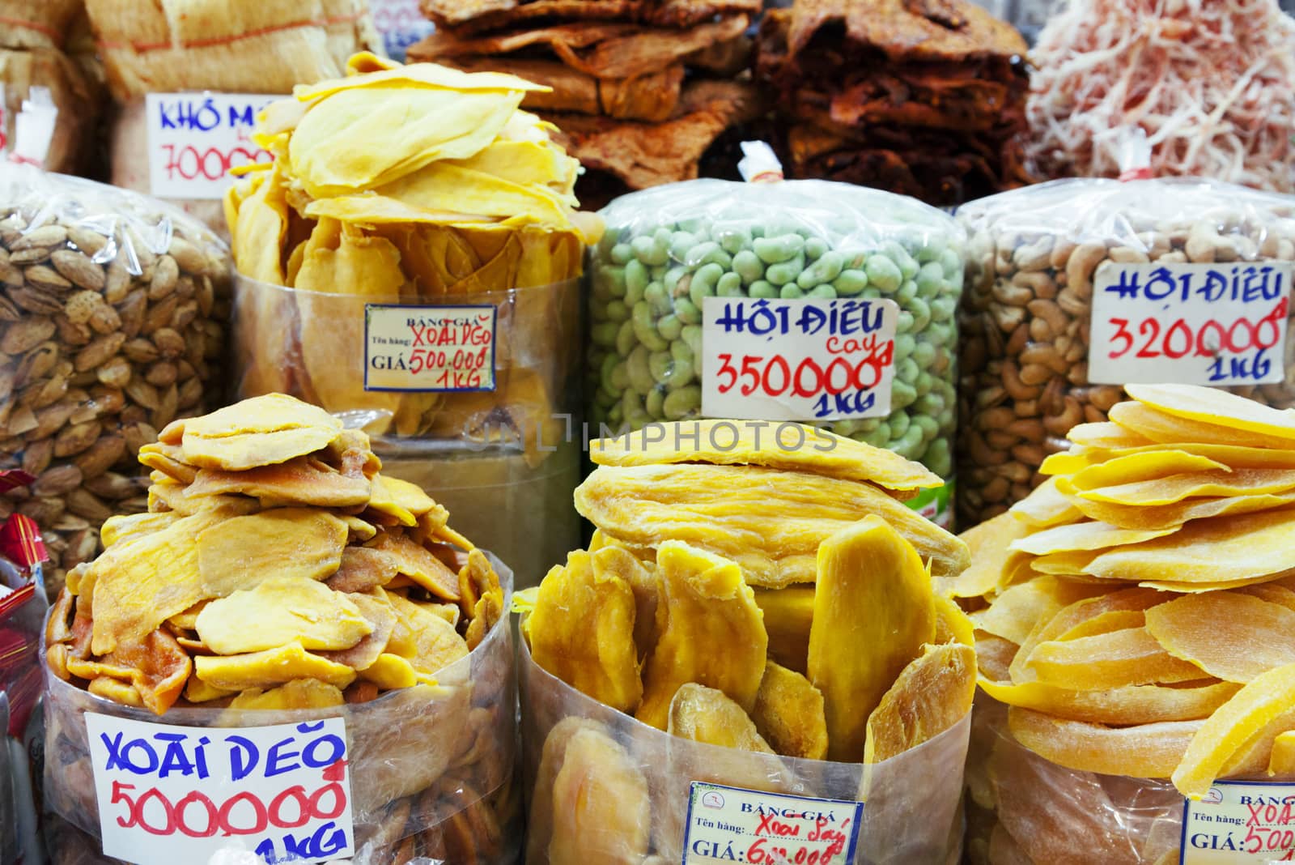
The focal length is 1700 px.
Next: overall length of the dried mango slice near (750, 516). I need it in m.
0.23 m.
Tell me how long the handwritten price tag near (798, 358) is, end to end. I need it in m.
0.14 m.
How much jaw opening does the dried mango slice near (750, 516) require, in m?
0.07 m.
The handwritten price tag near (798, 358) is how far from the dried mango slice near (750, 516), in m?
0.28 m.
